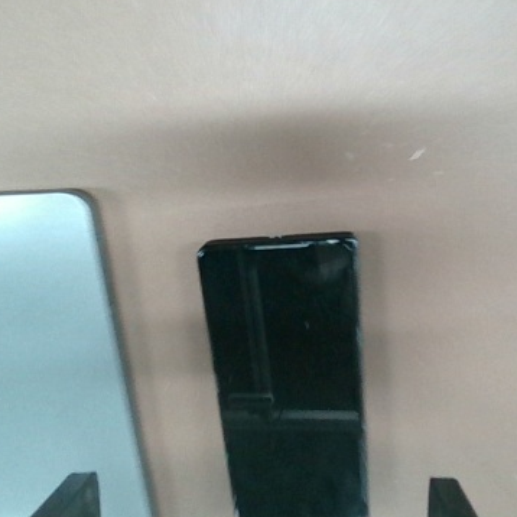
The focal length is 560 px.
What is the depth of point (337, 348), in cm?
25.5
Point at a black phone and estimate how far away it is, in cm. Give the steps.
Position in the image: (283, 379)
Edge pixels: (217, 384), (361, 377)
Size in the image = √((361 − 217)² + (384 − 377)²) = 144 px
True size ≈ 6.8 cm
Depth = focal length × true size ÷ size in the image = 560 × 6.8 ÷ 144 = 26.4 cm
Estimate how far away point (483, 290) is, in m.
0.253
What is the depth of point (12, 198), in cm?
24.0
